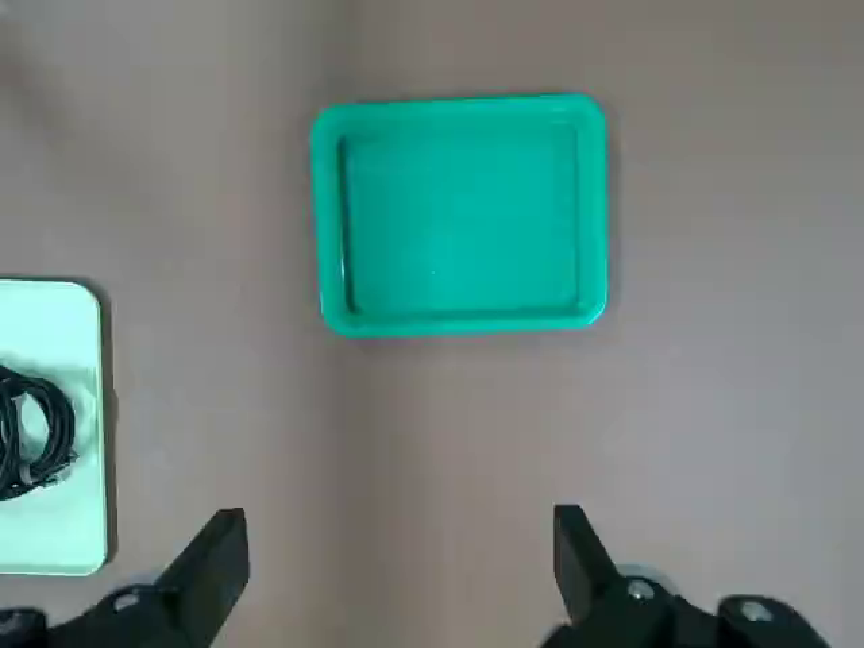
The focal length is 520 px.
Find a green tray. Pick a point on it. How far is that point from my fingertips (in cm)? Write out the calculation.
Where the fingertips would meet: at (405, 509), depth ≈ 15.6 cm
Green tray: at (459, 213), depth ≈ 62.2 cm
Forward = object depth − fingertip depth = 62.2 − 15.6 = 46.6 cm
Right of the fingertips ≈ 3.9 cm
Down from the fingertips ≈ -18.8 cm
Total distance = √(forward² + right² + down²) = √(46.6² + 3.9² + (-18.8)²) = 50.4 cm
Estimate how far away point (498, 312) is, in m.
0.63
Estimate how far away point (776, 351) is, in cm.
62.8
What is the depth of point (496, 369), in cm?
63.9
